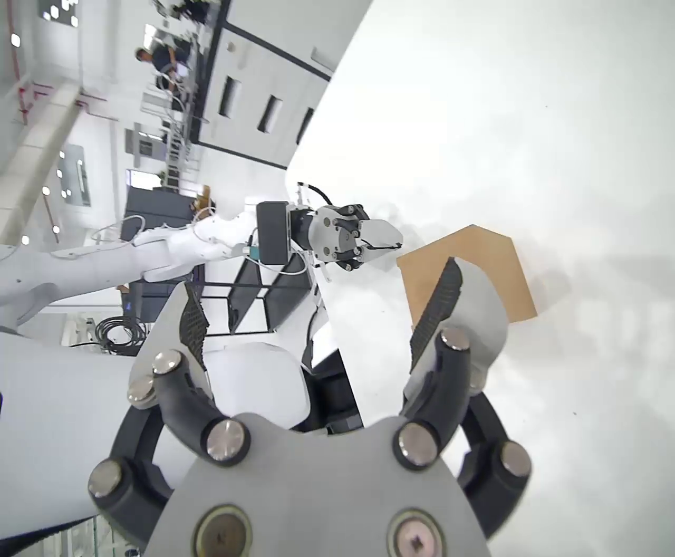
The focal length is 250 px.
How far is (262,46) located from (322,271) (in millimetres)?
655

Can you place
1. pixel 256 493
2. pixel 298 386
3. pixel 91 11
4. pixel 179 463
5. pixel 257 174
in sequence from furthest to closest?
pixel 91 11 > pixel 257 174 > pixel 298 386 > pixel 179 463 > pixel 256 493

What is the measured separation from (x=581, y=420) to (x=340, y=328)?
336mm

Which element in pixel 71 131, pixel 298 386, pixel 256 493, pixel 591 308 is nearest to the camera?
pixel 256 493

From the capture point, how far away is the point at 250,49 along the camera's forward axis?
26.27 inches

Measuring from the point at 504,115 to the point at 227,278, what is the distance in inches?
138.70

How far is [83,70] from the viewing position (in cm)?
420.4

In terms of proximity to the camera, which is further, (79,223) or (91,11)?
(79,223)

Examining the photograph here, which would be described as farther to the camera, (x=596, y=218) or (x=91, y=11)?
(x=91, y=11)

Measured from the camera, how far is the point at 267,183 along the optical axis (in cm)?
272.3

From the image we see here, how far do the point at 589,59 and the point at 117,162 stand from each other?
7.21 meters

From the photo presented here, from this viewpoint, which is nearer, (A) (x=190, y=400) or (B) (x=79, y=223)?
(A) (x=190, y=400)

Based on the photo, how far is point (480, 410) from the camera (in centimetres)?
7.8

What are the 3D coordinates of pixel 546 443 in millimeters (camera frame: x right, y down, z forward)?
(193, 164, 210)

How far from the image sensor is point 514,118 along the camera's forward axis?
25.8cm

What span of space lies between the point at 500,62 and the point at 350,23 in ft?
2.08

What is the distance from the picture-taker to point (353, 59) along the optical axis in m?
0.48

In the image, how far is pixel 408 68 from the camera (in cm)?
37.6

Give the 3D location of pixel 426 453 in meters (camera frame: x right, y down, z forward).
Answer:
(0.022, 0.044, 0.057)

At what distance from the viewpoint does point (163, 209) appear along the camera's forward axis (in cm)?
430.9

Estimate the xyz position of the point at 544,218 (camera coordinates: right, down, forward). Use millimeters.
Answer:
(200, -43, 232)

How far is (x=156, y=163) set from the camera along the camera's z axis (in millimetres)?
5461

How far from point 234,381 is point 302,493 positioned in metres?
0.44
